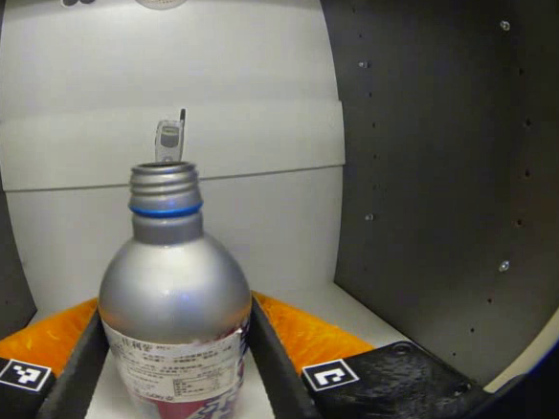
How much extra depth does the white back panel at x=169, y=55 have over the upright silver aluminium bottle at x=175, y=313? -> The gap is 5.0in.
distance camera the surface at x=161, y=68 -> I'd say 8.6in.
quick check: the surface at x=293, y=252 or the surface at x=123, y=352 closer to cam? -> The surface at x=123, y=352, it seems.
